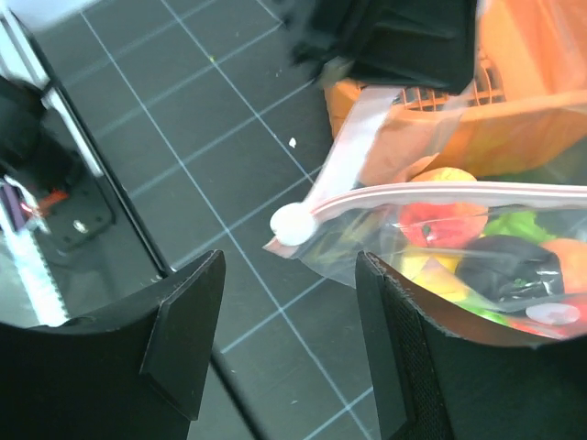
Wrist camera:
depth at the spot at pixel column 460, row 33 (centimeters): 14
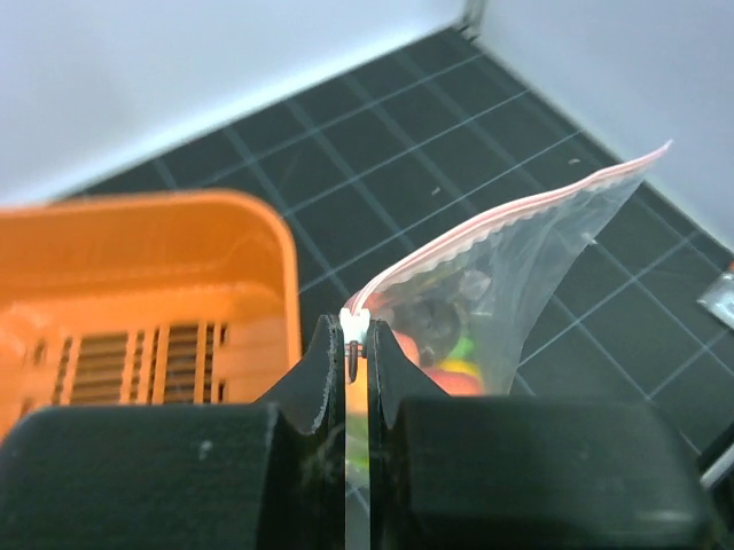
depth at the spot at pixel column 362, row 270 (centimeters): 56
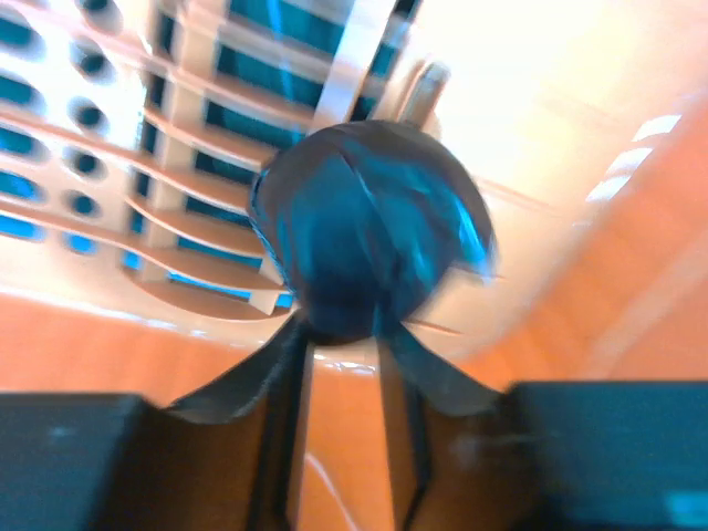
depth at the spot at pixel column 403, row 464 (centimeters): 8
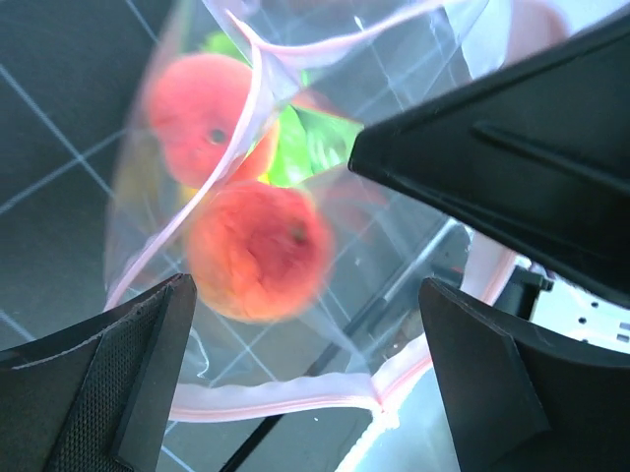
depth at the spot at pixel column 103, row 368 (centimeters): 8
